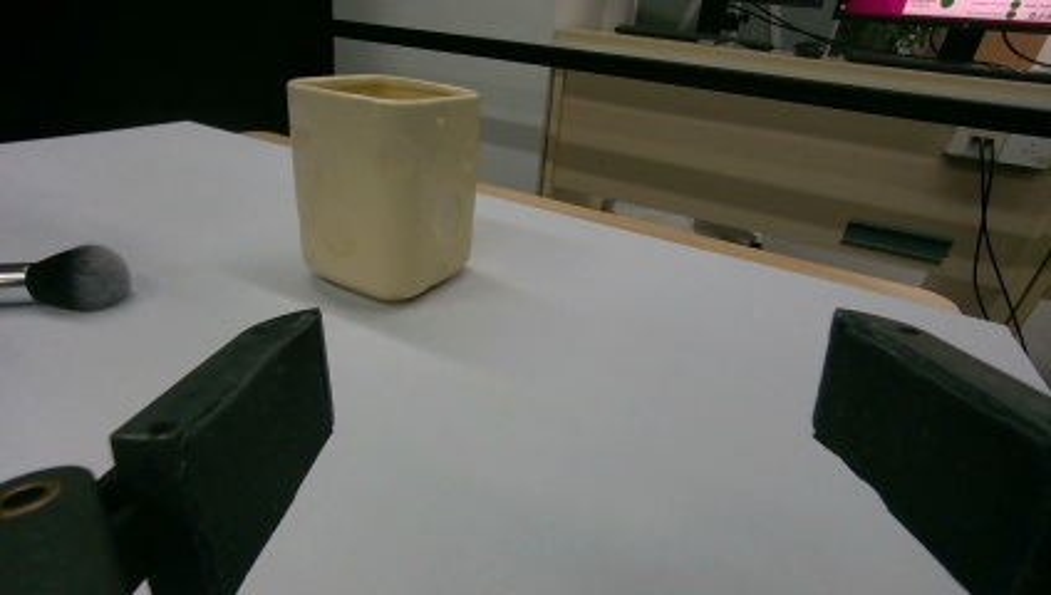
Question: Please work out how wide the cup at [385, 130] is.
Answer: Approximately 9.6 cm

Question: Say the depth of the cup at [385, 130].
Answer: Approximately 24.8 cm

